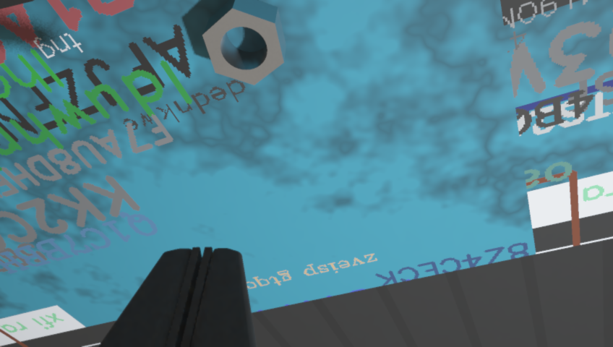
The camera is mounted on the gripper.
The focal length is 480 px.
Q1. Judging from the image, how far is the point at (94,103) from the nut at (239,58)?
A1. The distance separating the point at (94,103) and the nut at (239,58) is roughly 7.0 cm.

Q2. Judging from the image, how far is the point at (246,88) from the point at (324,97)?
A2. The distance separating the point at (246,88) and the point at (324,97) is roughly 3.2 cm.

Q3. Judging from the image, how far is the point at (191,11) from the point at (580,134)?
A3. The distance separating the point at (191,11) and the point at (580,134) is roughly 16.8 cm.

